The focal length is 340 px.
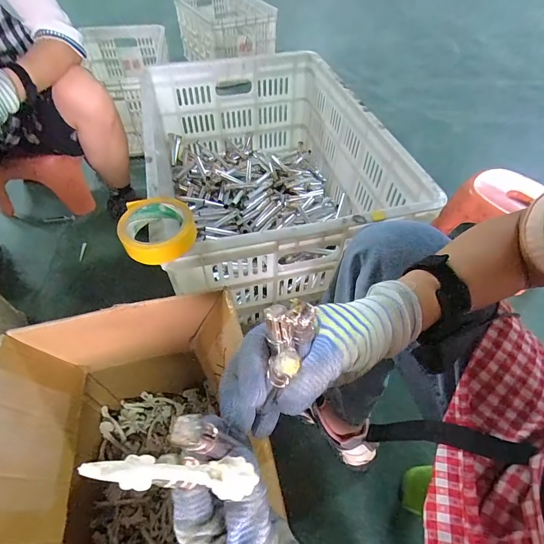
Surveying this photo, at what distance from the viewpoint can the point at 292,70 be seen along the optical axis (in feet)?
2.98

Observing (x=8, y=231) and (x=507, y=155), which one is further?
(x=507, y=155)

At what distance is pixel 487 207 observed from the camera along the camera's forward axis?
2.855 feet

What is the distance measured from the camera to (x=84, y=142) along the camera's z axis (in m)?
0.78

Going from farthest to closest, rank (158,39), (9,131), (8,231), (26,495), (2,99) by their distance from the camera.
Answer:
(158,39) > (8,231) > (9,131) > (2,99) > (26,495)

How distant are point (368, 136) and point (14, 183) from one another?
97.9 cm

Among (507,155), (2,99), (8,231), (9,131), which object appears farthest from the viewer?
(507,155)

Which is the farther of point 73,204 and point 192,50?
point 192,50

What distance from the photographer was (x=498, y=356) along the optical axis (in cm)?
37.1

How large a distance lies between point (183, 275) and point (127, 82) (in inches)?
33.49

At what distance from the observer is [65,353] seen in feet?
1.55

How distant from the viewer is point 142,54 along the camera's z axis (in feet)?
4.39

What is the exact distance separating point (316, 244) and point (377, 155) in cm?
28.7

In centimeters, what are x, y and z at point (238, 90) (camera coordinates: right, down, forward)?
(-9.2, -50.2, 93.2)

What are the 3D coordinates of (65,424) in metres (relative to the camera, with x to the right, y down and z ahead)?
(-0.276, 0.204, 0.451)

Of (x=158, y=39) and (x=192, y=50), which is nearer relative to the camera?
(x=158, y=39)

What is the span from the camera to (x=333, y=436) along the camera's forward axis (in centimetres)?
62.4

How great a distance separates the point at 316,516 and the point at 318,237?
507 millimetres

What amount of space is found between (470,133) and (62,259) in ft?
5.17

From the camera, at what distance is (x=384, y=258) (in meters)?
0.40

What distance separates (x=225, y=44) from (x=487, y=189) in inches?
47.53

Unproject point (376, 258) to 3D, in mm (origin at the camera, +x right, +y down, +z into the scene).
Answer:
(125, -17, 403)

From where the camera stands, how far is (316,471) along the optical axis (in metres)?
0.65
